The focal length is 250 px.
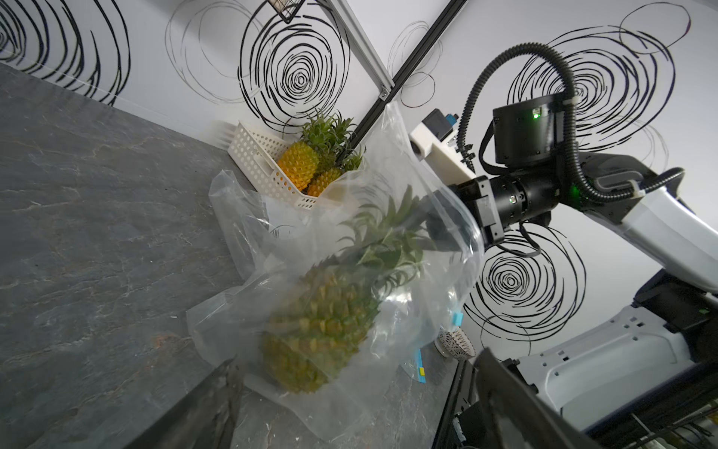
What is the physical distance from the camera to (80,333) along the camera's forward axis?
20.0cm

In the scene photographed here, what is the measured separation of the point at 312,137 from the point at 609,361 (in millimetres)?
691

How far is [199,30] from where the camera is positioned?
1.565 feet

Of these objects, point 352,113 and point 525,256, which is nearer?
point 525,256

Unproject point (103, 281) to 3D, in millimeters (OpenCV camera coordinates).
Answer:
(-239, 48, 236)

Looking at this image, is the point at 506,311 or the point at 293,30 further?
the point at 506,311

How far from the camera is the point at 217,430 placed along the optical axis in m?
0.081

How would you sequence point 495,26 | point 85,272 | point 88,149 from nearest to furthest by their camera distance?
point 85,272 < point 88,149 < point 495,26

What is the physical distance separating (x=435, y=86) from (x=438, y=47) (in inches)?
4.98

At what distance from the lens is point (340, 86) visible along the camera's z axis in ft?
2.517

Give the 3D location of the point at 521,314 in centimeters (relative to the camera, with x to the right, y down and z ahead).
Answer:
(44.6, 22.1, 67.8)

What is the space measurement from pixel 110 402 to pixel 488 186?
0.352 m

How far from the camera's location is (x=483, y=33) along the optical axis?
30.59 inches

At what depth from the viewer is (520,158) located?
0.900ft

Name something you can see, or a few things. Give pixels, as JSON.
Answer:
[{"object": "blue slider", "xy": [458, 318]}, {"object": "clear zip-top bag", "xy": [241, 311]}, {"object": "pineapple", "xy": [327, 323]}]

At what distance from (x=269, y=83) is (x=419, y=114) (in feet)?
1.616

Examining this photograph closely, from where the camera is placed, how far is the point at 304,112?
0.748 meters

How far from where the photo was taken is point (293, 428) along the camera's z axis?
261 mm
